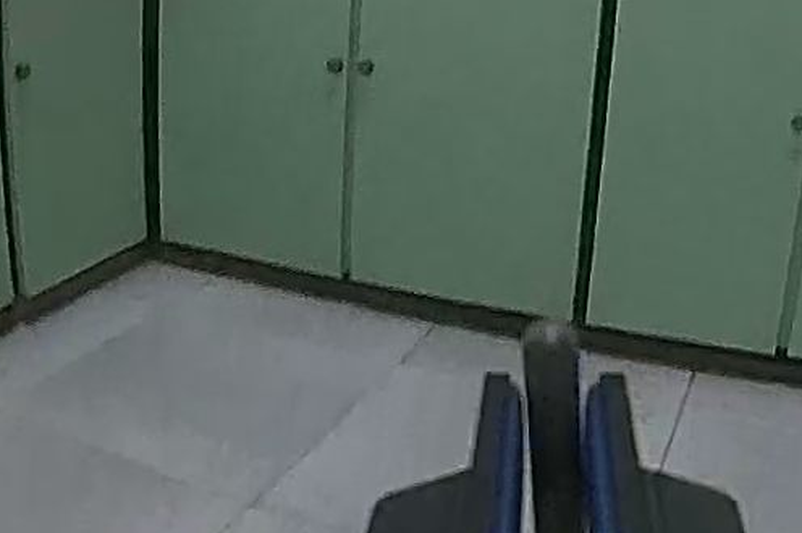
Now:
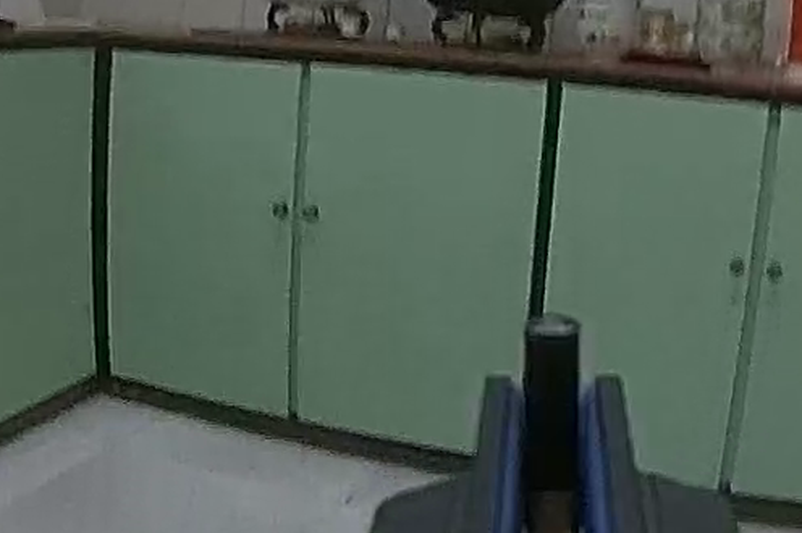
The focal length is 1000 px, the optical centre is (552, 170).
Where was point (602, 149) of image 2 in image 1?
[662, 3]
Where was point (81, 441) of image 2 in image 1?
[132, 307]
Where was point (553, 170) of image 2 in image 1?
[613, 24]
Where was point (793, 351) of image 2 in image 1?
out of view
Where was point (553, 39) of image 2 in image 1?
out of view
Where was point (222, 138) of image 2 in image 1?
out of view
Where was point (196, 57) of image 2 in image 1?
out of view
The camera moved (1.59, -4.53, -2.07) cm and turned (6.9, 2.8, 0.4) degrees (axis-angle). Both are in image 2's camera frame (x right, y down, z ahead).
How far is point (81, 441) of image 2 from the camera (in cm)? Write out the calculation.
Same point in image 1: (132, 307)
Lens distortion: too large to triangulate
Estimated depth: about 171.0 cm
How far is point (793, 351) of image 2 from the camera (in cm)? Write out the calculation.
Same point in image 1: out of view, so can't triangulate
Estimated depth: about 160.6 cm
